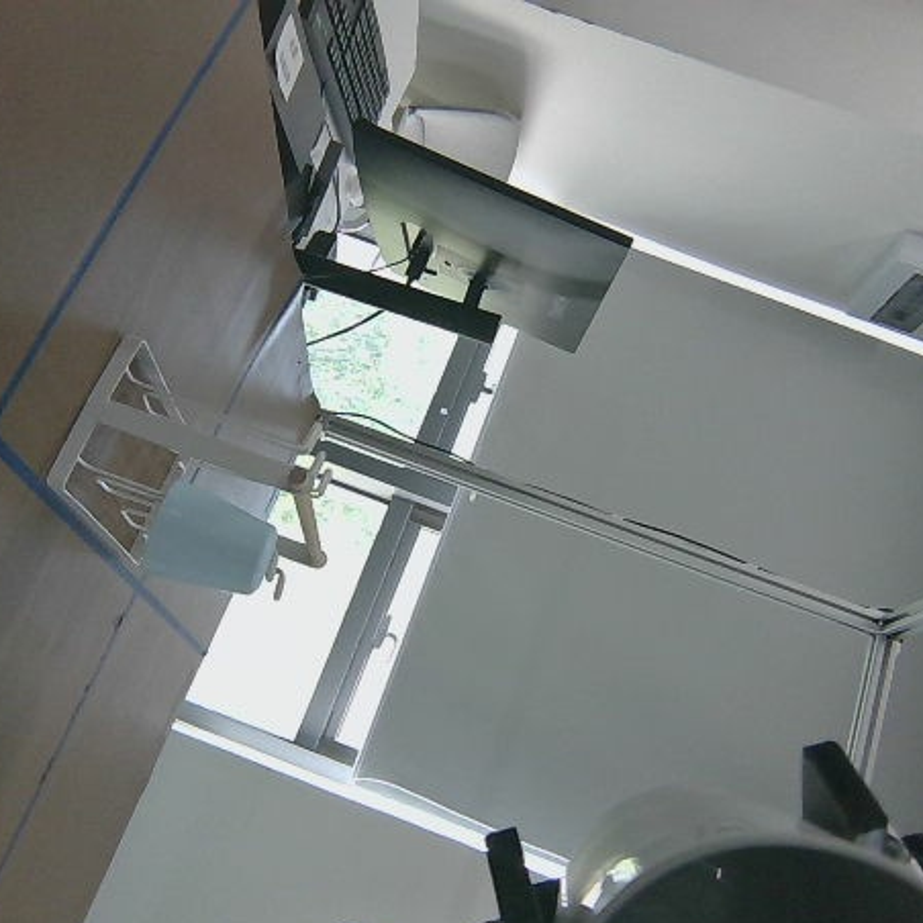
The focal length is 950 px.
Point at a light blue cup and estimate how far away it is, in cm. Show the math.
Position in the image: (207, 542)
Edges: (155, 522), (270, 564)
Size in pixels = sqrt((270 - 155)^2 + (564 - 522)^2) = 122 px
Physical size: about 9.2 cm
Depth = focal length * physical size / size in pixels = 950 * 9.2 / 122 = 71.6 cm
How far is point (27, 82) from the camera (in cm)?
50.2
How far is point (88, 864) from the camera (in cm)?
114.5
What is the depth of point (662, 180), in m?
2.54
